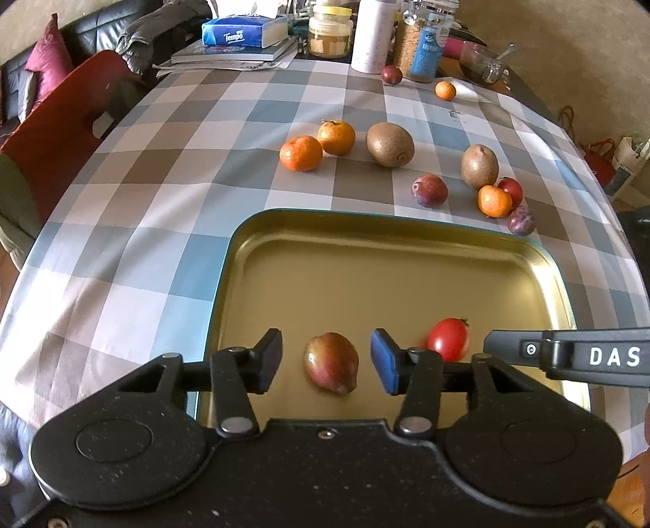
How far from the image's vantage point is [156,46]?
0.55 m

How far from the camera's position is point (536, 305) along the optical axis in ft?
0.82

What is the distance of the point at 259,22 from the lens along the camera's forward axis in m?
0.44

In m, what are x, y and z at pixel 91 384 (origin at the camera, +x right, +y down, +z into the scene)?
(-0.195, 0.099, 0.178)

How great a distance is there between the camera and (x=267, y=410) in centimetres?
18.9

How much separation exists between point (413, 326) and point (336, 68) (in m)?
0.49

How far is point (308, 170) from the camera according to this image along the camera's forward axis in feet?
1.04

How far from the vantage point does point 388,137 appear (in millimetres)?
298

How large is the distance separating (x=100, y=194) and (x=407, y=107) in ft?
1.48

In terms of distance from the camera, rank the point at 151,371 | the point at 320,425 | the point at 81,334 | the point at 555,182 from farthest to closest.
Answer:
1. the point at 555,182
2. the point at 81,334
3. the point at 151,371
4. the point at 320,425

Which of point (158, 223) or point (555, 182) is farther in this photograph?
point (555, 182)

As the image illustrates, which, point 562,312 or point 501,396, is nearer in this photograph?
point 501,396

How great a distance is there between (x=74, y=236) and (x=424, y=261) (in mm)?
369

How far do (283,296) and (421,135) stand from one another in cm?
29.9

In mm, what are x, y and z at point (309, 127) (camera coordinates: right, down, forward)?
(-23, -176, 360)

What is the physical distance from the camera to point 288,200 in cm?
29.2

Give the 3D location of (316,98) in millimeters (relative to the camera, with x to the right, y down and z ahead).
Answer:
(-17, -251, 407)

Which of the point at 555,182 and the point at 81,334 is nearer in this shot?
the point at 81,334

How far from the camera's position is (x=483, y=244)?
10.36 inches

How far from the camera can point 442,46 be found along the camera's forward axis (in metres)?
0.42

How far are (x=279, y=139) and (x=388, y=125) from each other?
0.13 metres

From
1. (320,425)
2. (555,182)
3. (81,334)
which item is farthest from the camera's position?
(555,182)

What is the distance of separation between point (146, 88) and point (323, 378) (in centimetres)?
66.2
